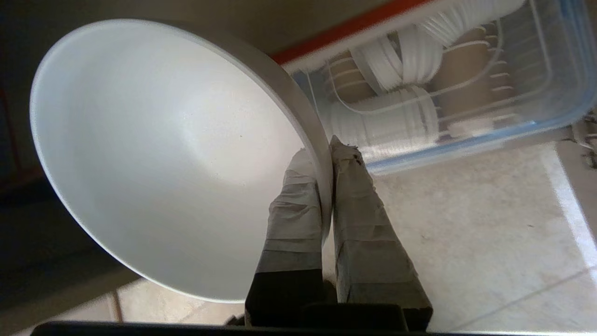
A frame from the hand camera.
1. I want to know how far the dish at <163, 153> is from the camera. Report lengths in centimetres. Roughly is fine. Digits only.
15
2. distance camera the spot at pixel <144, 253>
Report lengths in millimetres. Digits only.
144
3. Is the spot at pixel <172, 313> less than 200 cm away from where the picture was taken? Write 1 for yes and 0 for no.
1
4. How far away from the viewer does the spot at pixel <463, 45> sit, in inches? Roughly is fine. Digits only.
13
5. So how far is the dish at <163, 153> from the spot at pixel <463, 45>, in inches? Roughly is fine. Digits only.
13
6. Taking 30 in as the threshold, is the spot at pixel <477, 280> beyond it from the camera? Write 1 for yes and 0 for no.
0
